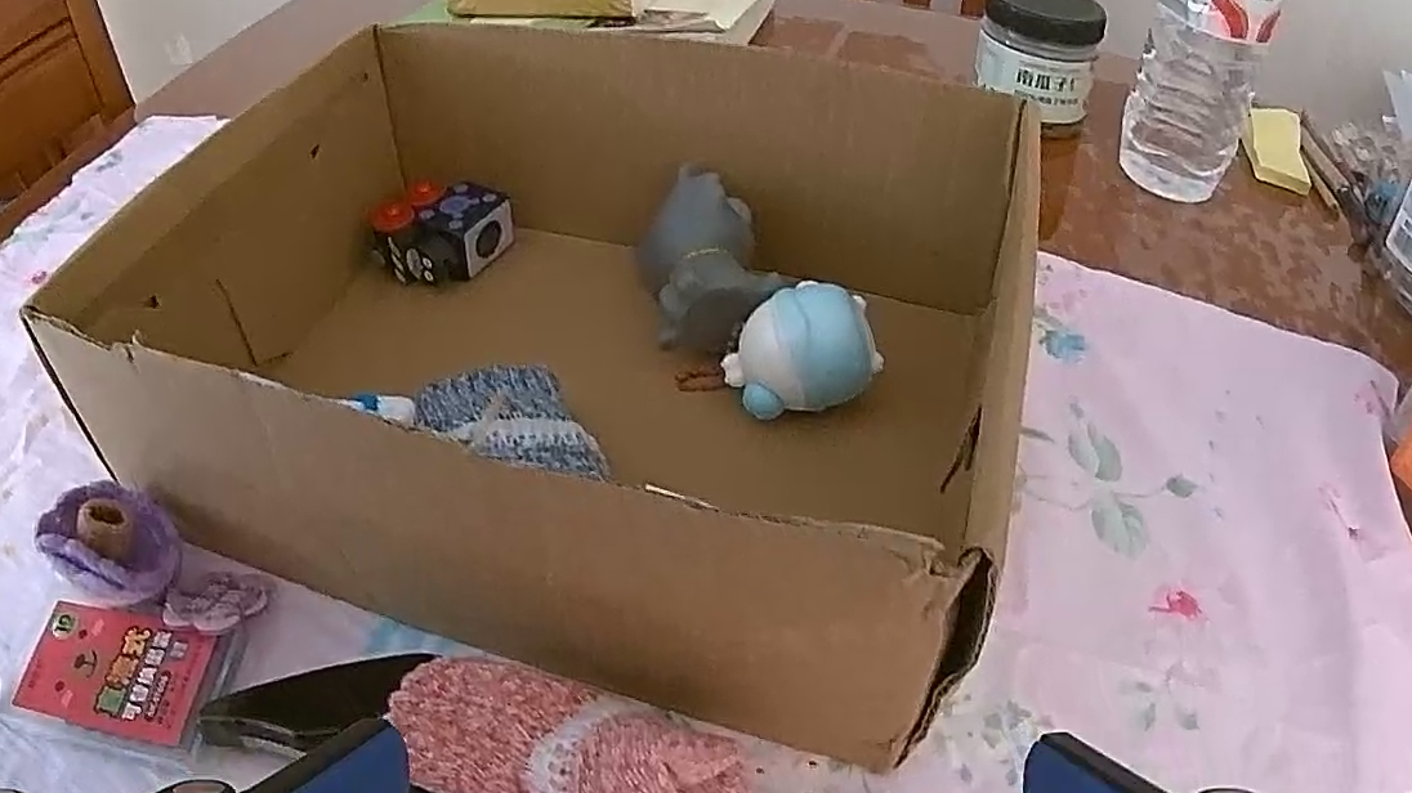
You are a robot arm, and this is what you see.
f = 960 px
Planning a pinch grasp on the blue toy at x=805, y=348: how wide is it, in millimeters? 54 mm
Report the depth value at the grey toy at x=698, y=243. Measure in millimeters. 355 mm
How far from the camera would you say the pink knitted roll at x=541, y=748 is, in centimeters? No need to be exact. 21 cm
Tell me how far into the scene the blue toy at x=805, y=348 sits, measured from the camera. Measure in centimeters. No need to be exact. 32 cm
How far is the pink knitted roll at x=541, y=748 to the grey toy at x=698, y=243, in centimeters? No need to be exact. 22 cm
